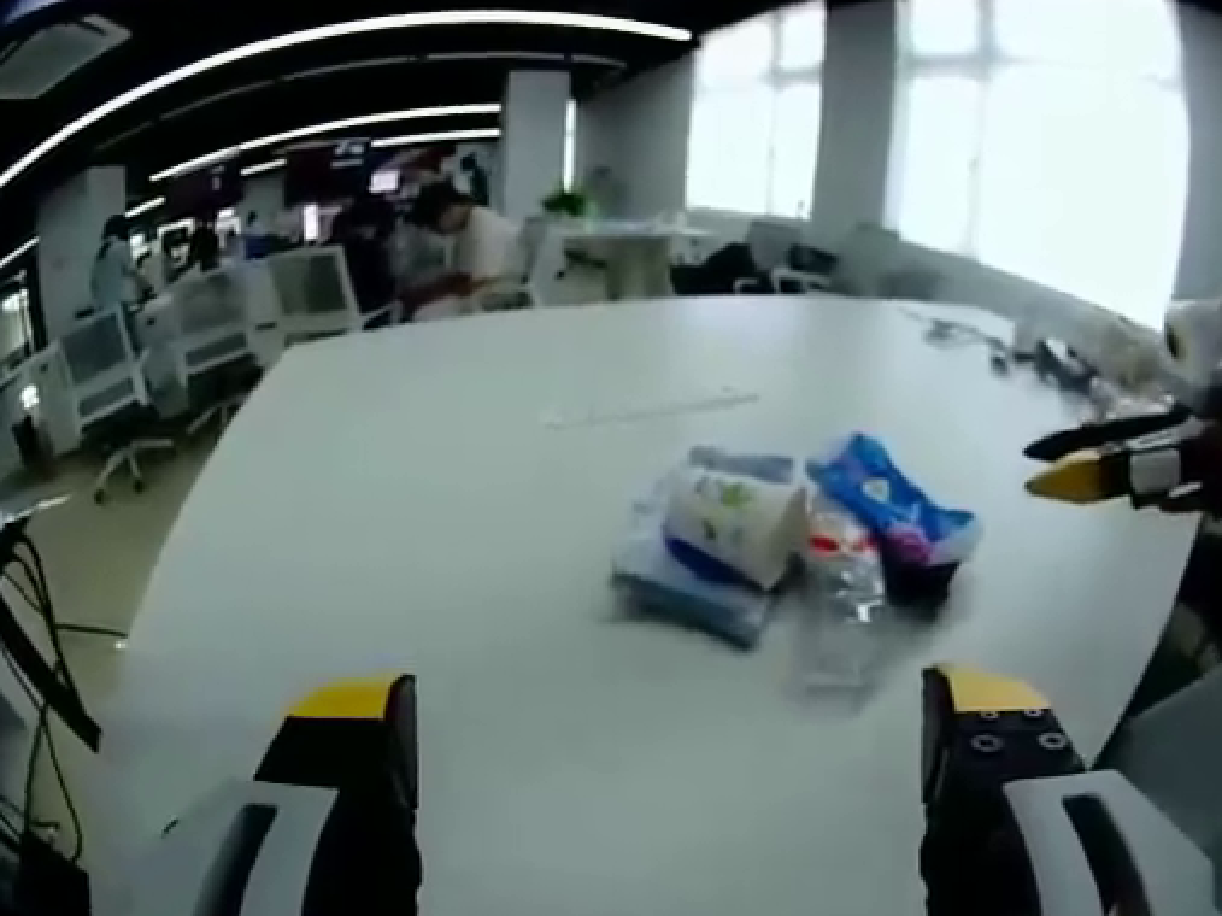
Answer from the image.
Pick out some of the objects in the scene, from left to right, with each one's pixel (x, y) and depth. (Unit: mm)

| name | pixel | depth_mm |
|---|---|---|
| white office chair | [314, 292] | 1780 |
| white office chair | [529, 249] | 2338 |
| green potted plant | [565, 201] | 3376 |
| blue tissue pack | [678, 582] | 338 |
| white office chair | [770, 242] | 2942 |
| clear plastic bottle | [844, 584] | 292 |
| blue snack bag | [859, 473] | 379 |

